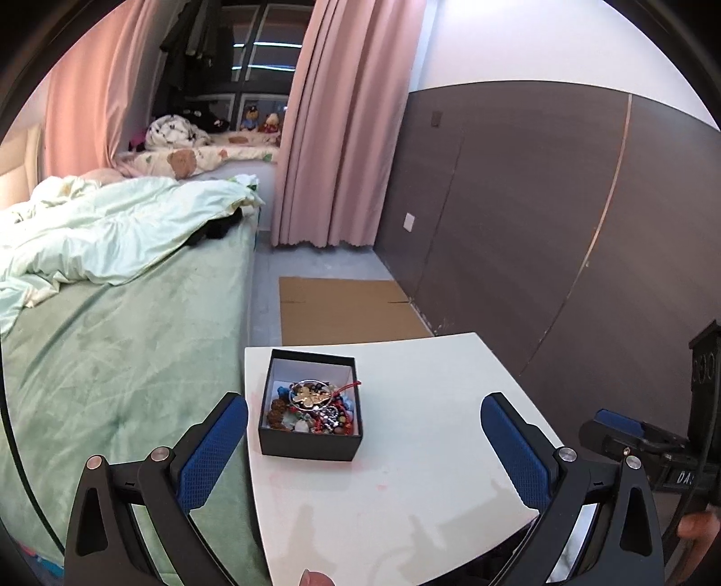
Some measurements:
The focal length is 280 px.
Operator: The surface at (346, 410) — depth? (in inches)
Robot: 12.1 in
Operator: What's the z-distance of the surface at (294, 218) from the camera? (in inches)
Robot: 63.9 in
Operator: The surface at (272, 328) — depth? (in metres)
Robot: 1.126 m
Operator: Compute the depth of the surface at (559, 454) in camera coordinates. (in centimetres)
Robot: 6.1 cm
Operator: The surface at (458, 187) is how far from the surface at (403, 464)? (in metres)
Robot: 1.148 m
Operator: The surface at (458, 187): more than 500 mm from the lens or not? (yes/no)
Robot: yes
